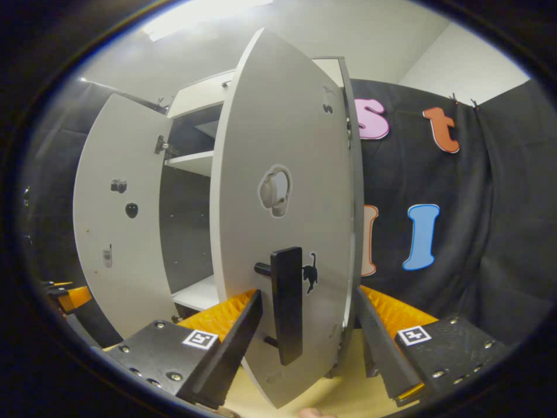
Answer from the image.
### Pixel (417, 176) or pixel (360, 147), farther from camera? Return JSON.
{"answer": "pixel (417, 176)"}

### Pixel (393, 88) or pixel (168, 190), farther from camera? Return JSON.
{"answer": "pixel (393, 88)"}

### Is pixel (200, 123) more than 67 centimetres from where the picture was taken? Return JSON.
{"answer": false}

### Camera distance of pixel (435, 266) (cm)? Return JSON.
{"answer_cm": 54.3}

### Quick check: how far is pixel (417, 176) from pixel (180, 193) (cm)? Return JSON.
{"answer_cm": 86.3}

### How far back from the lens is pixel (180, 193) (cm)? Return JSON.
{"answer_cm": 55.3}

